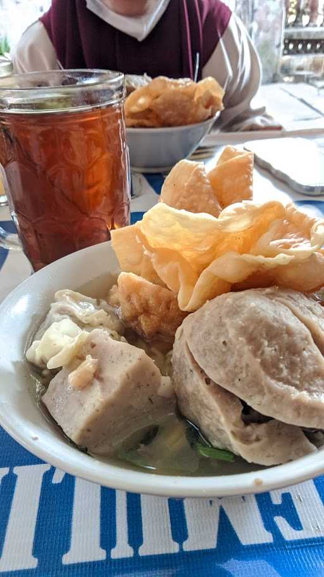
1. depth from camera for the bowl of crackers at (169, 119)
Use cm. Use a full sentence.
The bowl of crackers at (169, 119) appears at a camera distance of 85.5 cm.
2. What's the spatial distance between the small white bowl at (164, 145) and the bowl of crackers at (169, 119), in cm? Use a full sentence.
The segment joining the small white bowl at (164, 145) and the bowl of crackers at (169, 119) has a length of 3.8 cm.
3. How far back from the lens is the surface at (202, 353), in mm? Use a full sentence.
The estimated depth of the surface at (202, 353) from the camera is 447 mm.
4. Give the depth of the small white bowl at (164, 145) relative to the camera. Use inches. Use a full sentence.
The range from the camera to the small white bowl at (164, 145) is 33.4 in.
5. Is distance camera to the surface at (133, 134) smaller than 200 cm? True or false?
true
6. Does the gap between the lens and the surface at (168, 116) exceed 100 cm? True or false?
false
